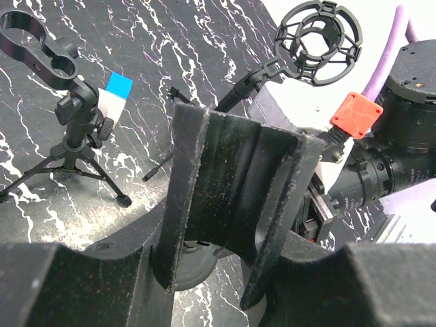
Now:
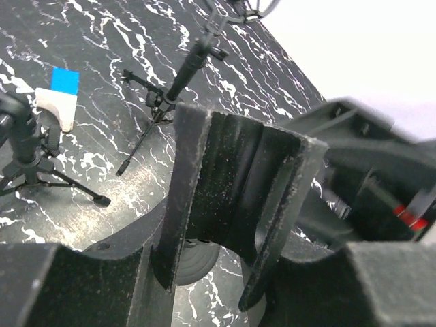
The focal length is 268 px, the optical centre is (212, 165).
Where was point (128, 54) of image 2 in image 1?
[178, 74]
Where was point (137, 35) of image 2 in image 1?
[190, 60]
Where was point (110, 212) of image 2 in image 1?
[128, 213]
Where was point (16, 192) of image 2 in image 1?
[51, 173]
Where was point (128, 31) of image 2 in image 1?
[182, 55]
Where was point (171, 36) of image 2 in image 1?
[219, 67]
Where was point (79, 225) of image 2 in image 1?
[97, 218]
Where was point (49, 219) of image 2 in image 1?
[73, 205]
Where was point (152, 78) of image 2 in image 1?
[194, 99]
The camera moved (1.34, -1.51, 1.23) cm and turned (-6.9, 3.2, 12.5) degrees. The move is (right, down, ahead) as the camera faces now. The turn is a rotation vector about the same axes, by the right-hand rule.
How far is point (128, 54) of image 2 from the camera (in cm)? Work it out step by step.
Match in image 1: (178, 74)
Lens distortion: small
Corrected for the turn = (178, 74) rotated by (6.9, -3.2, -12.5) degrees = (137, 47)
Parallax in x = 137 - 128 = 9 px, too small to triangulate
Estimated depth: about 46.9 cm
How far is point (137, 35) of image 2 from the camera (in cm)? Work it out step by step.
Match in image 1: (190, 60)
Lens distortion: small
Corrected for the turn = (190, 60) rotated by (6.9, -3.2, -12.5) degrees = (146, 29)
Parallax in x = 146 - 137 = 9 px, too small to triangulate
Estimated depth: about 49.3 cm
